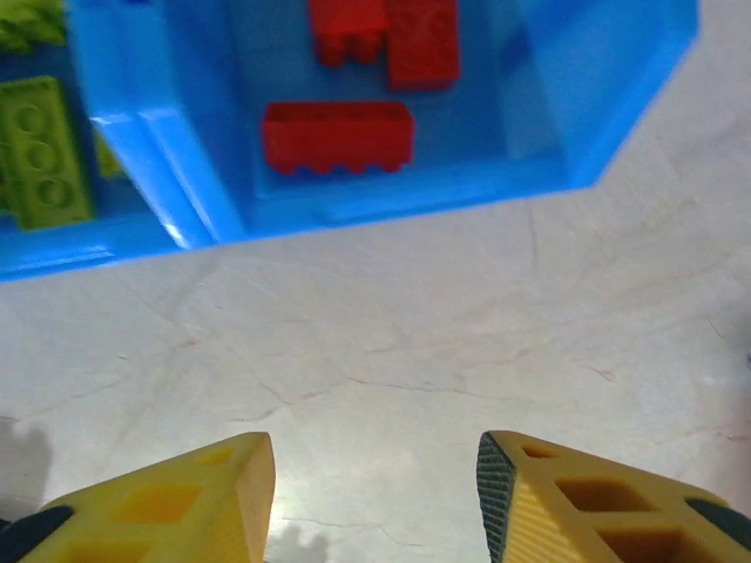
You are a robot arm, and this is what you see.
1. Which direction, right or left, would a robot push the small red plastic brick @ (347, 26) to get it to the blue tray @ (181, 76)?
Left
2. Would getting the blue tray @ (181, 76) to the red lego @ (319, 135) involve moving it closer to the camera or farther from the camera?
Farther
3. Looking at the blue tray @ (181, 76), would the small red plastic brick @ (347, 26) have to come closer to the camera or go farther from it to end up there?
Closer
